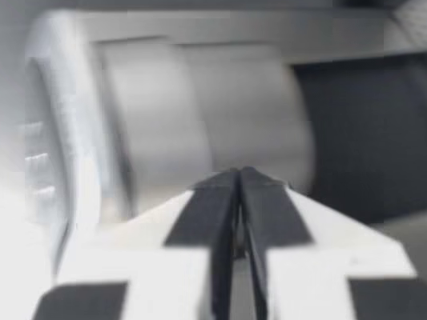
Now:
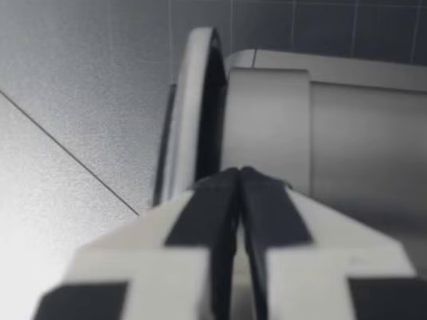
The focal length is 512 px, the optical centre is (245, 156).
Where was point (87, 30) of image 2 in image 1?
out of view
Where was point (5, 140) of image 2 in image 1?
out of view
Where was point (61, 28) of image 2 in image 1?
out of view
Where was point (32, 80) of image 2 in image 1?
out of view
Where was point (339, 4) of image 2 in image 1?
out of view
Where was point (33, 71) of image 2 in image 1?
out of view
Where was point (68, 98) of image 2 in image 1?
out of view
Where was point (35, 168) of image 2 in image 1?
out of view
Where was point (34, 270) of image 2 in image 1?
out of view
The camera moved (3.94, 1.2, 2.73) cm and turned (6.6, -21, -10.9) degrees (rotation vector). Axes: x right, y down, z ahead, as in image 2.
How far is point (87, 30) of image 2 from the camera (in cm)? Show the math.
Same point in image 1: out of view, so can't triangulate
Depth ≈ 41.1 cm
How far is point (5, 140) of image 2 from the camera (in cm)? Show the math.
Same point in image 1: out of view, so can't triangulate
Depth ≈ 44.5 cm
